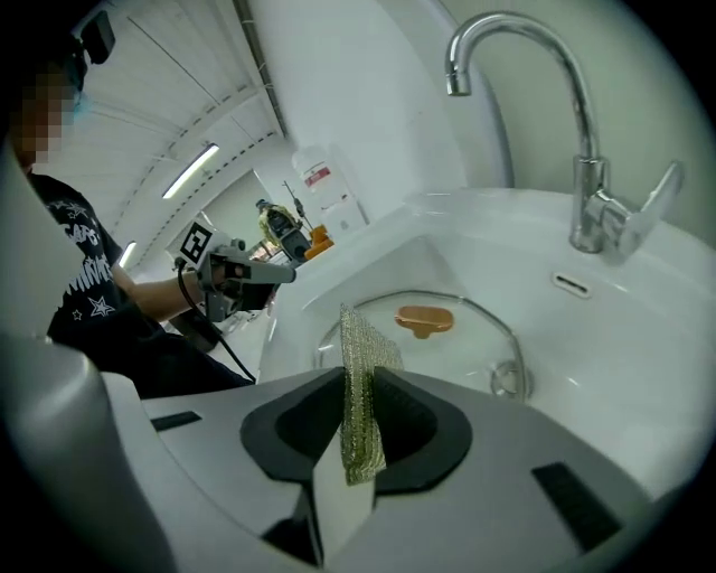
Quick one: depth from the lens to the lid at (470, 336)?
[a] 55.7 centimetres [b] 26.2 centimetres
b
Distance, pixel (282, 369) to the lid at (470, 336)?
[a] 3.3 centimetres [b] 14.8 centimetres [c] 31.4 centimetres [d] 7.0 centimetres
c
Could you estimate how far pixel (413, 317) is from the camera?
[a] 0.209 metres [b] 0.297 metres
a
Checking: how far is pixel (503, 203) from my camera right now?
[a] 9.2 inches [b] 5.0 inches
a
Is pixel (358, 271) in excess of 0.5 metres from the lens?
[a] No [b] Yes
a
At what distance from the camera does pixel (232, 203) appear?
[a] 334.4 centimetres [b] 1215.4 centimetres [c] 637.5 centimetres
a
